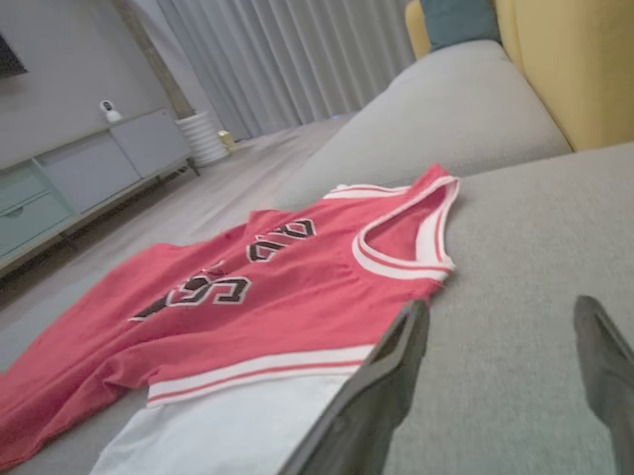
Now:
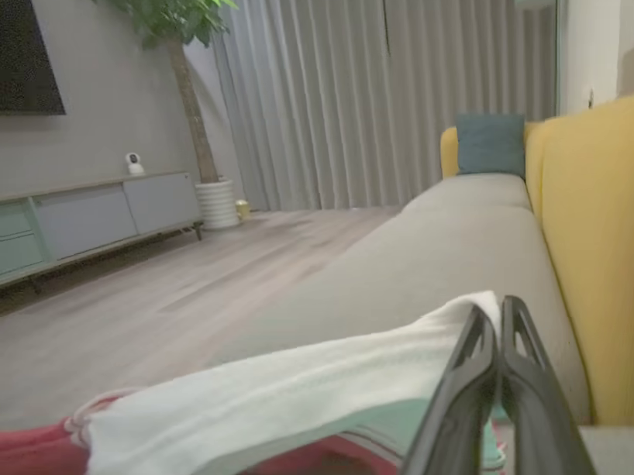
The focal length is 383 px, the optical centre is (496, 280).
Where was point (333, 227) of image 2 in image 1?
[321, 137]
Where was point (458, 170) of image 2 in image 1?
[430, 46]
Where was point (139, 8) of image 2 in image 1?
out of view
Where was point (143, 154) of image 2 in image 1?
[115, 99]
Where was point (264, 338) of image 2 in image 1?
[311, 174]
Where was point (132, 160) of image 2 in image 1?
[107, 108]
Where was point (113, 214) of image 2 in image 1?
[112, 162]
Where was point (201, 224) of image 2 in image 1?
[193, 161]
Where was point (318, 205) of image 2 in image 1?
[299, 121]
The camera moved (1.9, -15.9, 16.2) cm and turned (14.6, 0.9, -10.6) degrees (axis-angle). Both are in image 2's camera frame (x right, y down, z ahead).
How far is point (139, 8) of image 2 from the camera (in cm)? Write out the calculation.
In image 1: out of view, so can't triangulate
Depth ≈ 234.9 cm
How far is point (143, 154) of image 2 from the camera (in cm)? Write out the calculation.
In image 1: (115, 99)
Lens distortion: too large to triangulate
Depth ≈ 258.6 cm
